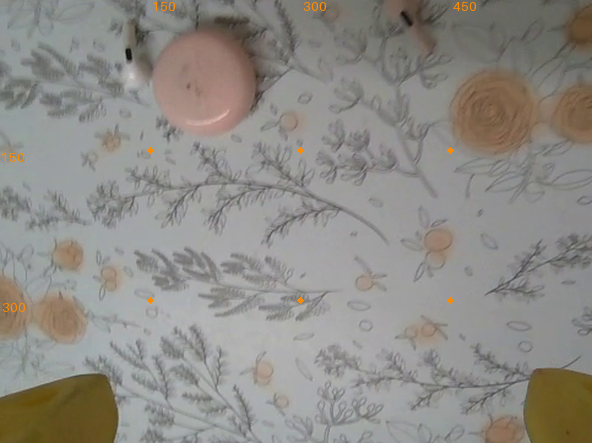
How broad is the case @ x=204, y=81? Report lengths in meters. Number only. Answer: 0.05
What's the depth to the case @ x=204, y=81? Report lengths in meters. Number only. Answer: 0.22
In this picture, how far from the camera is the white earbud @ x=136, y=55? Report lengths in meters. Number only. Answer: 0.23
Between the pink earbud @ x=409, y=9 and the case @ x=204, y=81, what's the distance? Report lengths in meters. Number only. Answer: 0.10
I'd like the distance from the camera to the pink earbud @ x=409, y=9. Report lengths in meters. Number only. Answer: 0.22
